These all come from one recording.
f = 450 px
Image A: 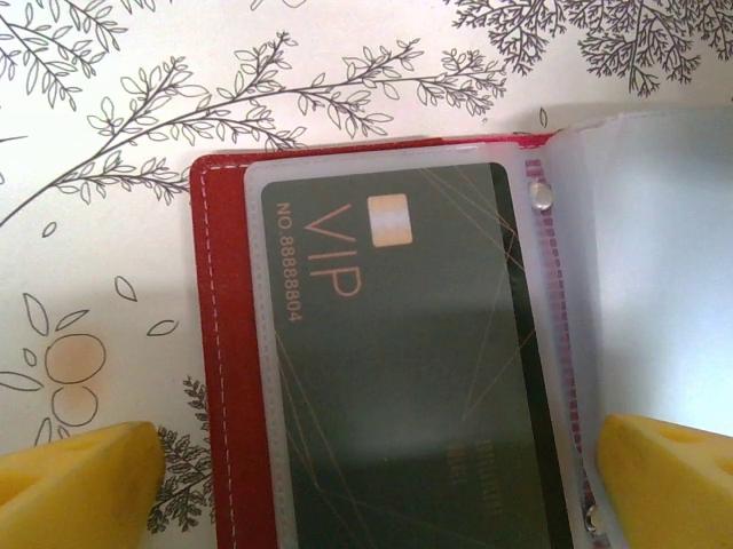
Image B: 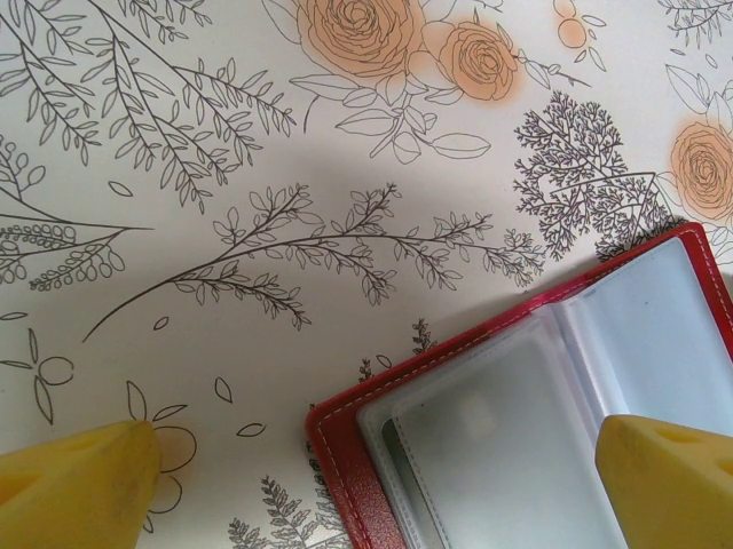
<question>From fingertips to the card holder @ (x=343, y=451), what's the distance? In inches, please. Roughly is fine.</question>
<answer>1 inch.</answer>
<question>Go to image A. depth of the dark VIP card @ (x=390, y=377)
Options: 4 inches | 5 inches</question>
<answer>4 inches</answer>
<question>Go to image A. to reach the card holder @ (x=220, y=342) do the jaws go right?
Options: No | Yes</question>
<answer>No</answer>
